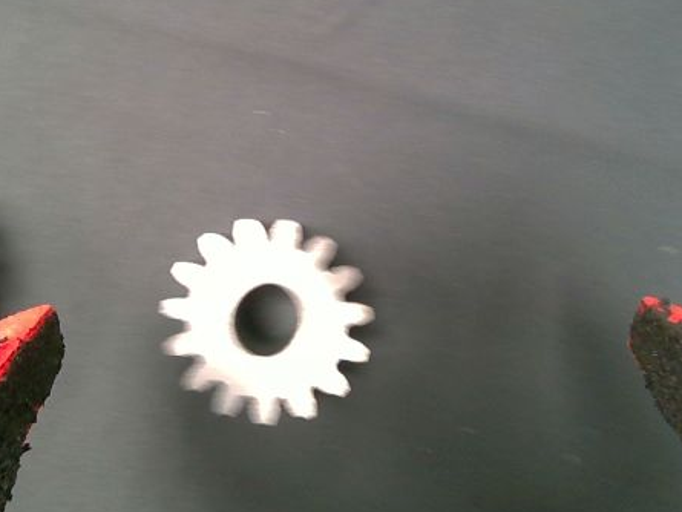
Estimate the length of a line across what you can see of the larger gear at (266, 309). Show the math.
True span ≈ 4.8 cm
Endpoints: (262, 423), (270, 229)
Apparent span = √((270 - 262)² + (423 - 229)²) = 194 px
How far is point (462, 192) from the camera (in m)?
0.154
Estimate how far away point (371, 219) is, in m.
0.153
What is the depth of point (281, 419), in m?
0.149
